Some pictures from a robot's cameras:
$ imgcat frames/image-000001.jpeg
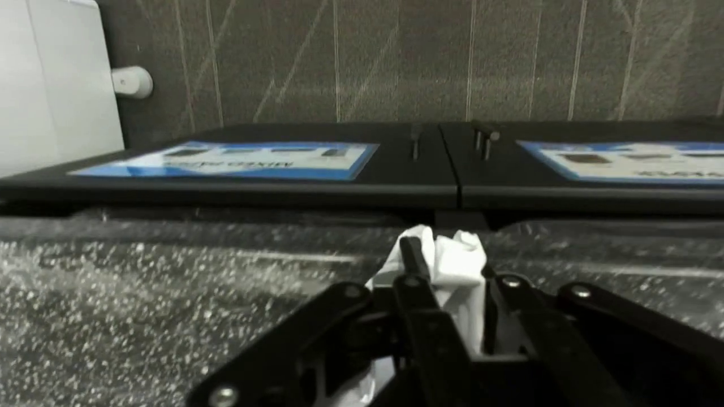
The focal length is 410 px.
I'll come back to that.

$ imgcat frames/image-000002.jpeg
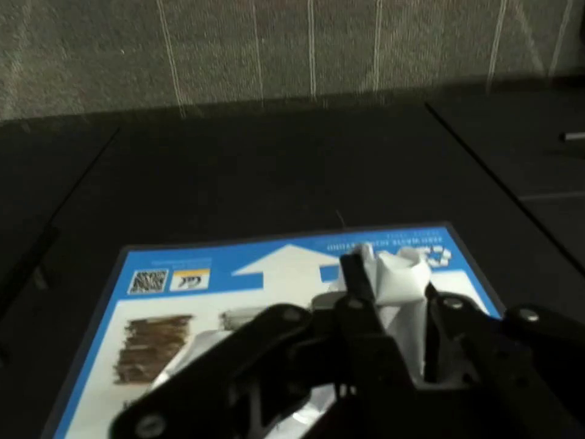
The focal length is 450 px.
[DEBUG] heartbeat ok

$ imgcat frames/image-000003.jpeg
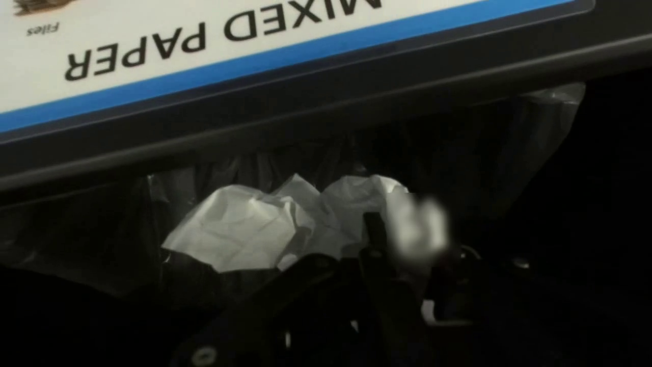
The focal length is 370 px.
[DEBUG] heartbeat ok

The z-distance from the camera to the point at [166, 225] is 0.44m.
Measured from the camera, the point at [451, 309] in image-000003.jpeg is 0.11m away.
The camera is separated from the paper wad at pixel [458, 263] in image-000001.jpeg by 0.15m.
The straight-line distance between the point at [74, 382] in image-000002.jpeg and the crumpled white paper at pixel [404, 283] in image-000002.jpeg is 0.23m.
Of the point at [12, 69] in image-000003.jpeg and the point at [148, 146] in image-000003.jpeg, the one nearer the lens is the point at [148, 146] in image-000003.jpeg.
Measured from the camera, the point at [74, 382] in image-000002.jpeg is 0.28m away.
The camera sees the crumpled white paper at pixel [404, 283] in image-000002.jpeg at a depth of 0.15m.
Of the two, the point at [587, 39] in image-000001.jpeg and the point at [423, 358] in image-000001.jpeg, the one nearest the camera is the point at [423, 358] in image-000001.jpeg.
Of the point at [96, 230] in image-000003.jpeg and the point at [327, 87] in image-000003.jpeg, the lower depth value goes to the point at [327, 87] in image-000003.jpeg.
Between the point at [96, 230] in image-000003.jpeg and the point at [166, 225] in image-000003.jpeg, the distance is 0.11m.
